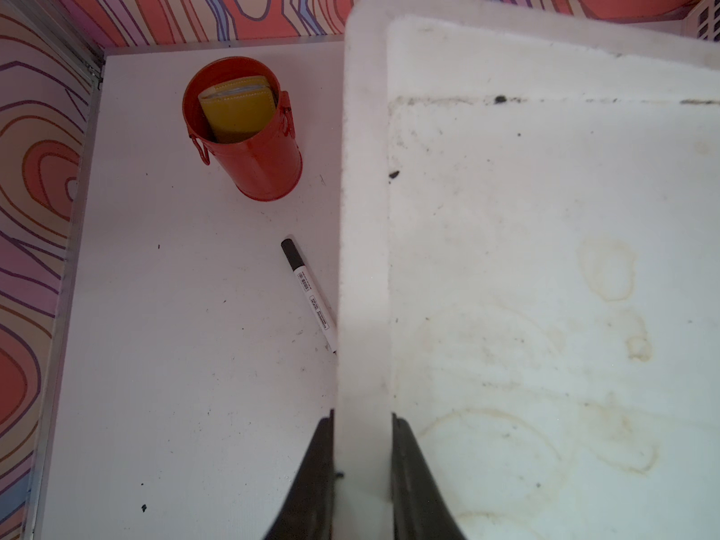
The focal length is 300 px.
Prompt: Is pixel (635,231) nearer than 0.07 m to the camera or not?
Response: Nope.

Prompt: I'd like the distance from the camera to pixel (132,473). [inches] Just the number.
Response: 12.5

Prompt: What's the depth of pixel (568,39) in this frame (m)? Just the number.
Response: 0.118

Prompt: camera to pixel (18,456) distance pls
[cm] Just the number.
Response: 34.3

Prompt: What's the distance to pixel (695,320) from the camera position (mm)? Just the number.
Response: 120

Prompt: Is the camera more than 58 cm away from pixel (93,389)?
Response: Nope.

